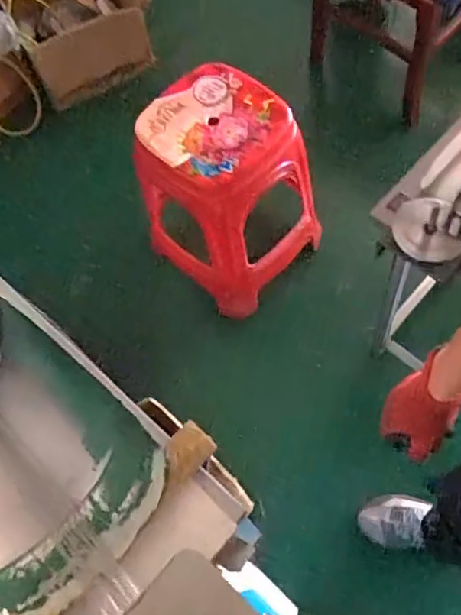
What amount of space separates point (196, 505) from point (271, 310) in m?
0.717

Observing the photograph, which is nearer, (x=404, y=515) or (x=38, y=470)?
(x=38, y=470)

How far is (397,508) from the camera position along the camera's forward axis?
3.854 ft

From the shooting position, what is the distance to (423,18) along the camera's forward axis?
139.5 cm

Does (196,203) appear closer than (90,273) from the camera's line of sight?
Yes

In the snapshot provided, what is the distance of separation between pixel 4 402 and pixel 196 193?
519mm

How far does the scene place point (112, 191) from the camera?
1895mm

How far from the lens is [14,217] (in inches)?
74.39

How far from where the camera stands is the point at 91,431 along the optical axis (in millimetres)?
788

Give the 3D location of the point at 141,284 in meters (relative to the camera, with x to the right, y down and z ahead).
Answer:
(-0.303, -0.081, 2.042)

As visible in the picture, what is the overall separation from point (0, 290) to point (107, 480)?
0.435 meters

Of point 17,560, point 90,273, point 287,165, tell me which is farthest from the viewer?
point 90,273

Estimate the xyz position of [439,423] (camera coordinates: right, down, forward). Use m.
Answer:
(0.231, 0.128, 0.623)

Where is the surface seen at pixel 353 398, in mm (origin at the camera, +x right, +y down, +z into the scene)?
(304, 222, 1406)

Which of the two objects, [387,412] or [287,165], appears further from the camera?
[287,165]

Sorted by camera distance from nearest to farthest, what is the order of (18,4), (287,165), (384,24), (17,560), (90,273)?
1. (17,560)
2. (287,165)
3. (384,24)
4. (18,4)
5. (90,273)

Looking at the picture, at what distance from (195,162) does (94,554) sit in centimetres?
69.0

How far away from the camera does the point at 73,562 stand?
74.4 cm

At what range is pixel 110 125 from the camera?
178.4cm

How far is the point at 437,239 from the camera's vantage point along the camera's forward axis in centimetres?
67.3

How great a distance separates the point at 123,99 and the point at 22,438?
1201 millimetres

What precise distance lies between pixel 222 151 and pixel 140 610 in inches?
30.87

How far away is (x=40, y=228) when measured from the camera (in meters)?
1.928
